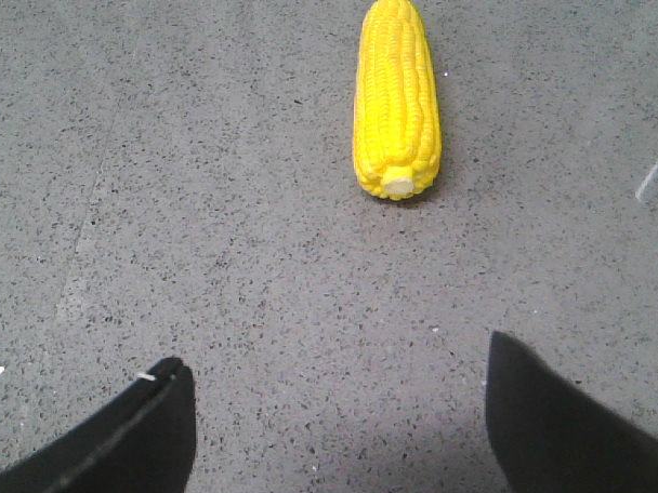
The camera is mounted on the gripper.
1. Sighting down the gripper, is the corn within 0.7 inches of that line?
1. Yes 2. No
2
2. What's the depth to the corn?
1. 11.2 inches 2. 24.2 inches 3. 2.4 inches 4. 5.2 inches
1
